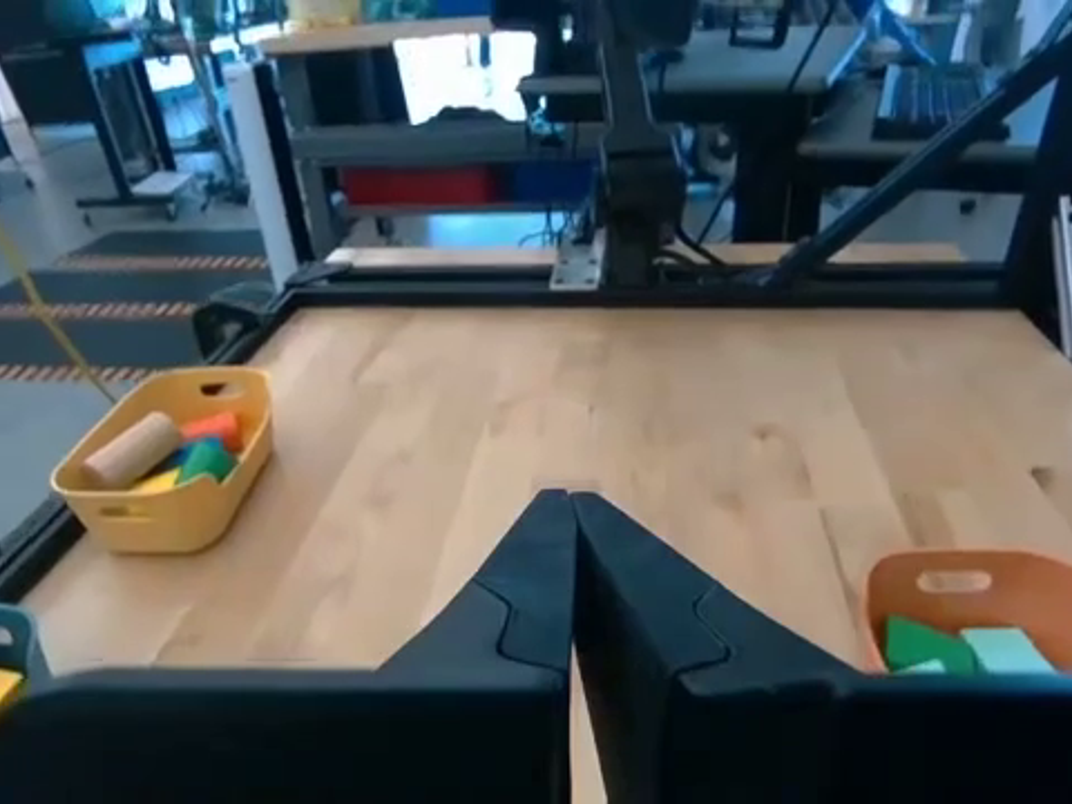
Q1. For the yellow bin, is its width over 33 cm? True or false?
A1. False.

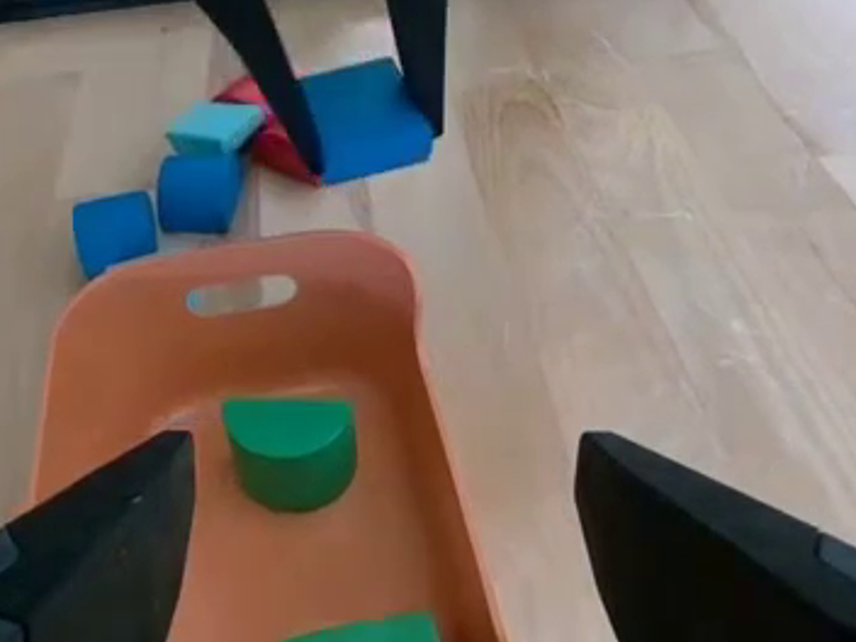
Q2. For the green half-round block at <293, 431>, is its width over 2 cm? True or false?
A2. True.

